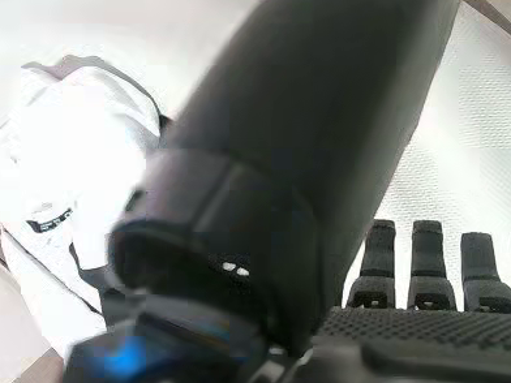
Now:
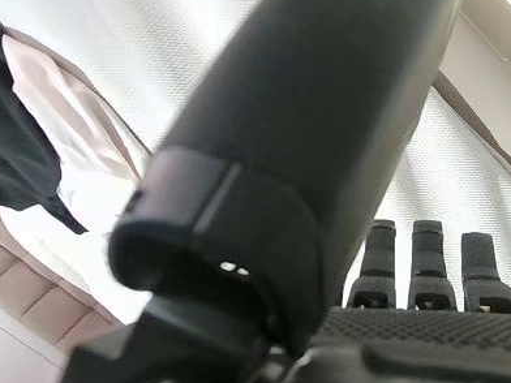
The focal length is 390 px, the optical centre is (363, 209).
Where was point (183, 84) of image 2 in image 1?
hidden
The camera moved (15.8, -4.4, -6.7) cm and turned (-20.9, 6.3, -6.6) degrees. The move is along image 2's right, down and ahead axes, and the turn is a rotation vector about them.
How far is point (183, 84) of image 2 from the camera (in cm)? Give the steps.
Match in image 1: hidden, so can't triangulate
Estimated depth ≈ 38.5 cm
